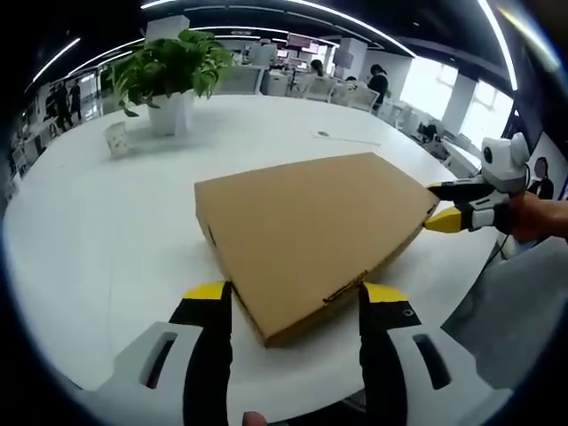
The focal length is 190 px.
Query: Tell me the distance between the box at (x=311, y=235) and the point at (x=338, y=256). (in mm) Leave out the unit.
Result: 26
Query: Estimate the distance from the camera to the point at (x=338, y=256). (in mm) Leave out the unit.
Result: 128
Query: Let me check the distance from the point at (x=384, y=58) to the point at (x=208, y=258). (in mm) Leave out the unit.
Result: 7239
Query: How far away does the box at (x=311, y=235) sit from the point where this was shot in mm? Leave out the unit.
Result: 138
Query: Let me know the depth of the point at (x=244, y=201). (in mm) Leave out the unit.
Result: 152
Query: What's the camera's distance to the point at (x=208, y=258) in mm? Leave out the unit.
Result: 210
